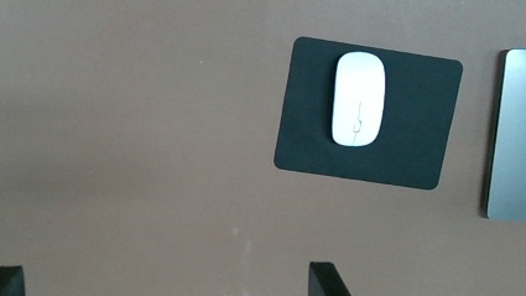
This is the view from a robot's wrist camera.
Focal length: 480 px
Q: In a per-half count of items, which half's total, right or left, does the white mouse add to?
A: right
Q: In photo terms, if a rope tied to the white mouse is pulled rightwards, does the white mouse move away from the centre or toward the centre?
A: away from the centre
